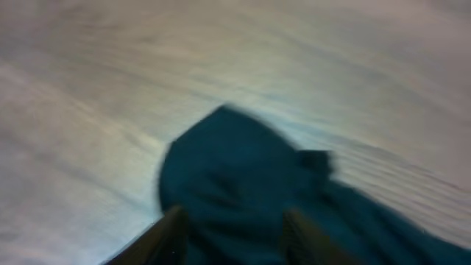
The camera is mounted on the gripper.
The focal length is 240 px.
sideways alignment to the shirt at <235, 169> ... Right by 2 mm
the shirt at <235, 169> approach depth from the gripper tips ... 168 mm
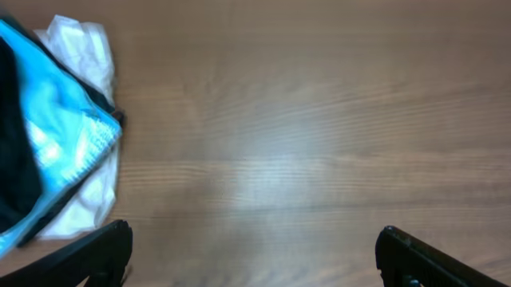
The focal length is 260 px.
sideways alignment to the sky-blue garment at <60, 135> ... Left by 215 mm
the white cloth at <84, 48> approach depth from the gripper tips ... 291 mm
